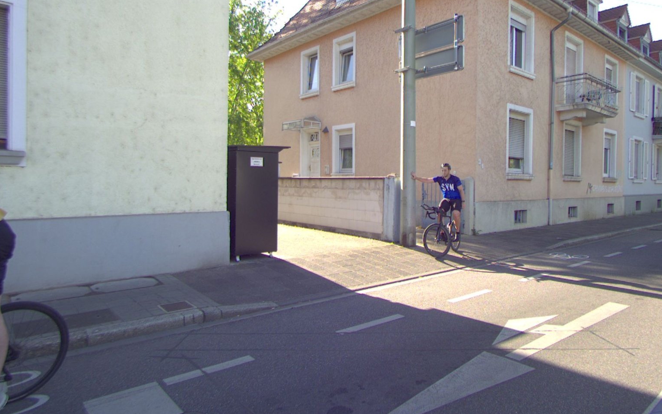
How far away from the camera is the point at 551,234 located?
12.1m

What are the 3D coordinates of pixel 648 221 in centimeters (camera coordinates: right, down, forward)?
(1242, 52, 1671)

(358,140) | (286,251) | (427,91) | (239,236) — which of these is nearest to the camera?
(239,236)

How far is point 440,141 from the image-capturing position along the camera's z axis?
12953mm

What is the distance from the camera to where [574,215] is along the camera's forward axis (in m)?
16.3

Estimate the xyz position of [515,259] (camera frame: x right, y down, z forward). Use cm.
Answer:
(375, 103, 875)

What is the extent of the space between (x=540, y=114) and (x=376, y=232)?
26.4 feet

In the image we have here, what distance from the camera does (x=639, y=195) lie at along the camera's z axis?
21340mm

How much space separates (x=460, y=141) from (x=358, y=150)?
4.30 meters

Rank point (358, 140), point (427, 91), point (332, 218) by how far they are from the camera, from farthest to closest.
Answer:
point (358, 140) → point (427, 91) → point (332, 218)

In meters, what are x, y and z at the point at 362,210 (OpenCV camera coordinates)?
(0.79, 0.08, 10.73)

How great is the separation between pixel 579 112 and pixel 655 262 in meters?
8.14

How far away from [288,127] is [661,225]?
49.2 ft

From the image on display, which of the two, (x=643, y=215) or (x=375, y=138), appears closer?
(x=375, y=138)

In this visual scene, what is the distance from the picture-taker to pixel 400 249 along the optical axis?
898 cm

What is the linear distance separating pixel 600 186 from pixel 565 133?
412cm

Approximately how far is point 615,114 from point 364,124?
1219 cm

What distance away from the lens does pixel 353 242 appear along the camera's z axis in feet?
31.3

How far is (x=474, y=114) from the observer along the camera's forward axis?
12.0m

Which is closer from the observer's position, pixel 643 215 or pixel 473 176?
pixel 473 176

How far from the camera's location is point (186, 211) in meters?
6.75

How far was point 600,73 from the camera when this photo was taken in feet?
57.9

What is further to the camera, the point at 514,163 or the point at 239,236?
the point at 514,163
